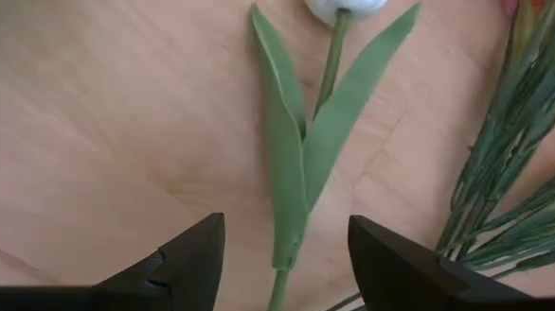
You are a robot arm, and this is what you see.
Would tapping the pink flowers at pixel (x=495, y=189) from the right move it closer to the middle of the image?

yes

If the white tulip at pixel (x=303, y=142) tows the pink flowers at pixel (x=495, y=189) behind it, which way is the pair heading in the image, right or left?

left

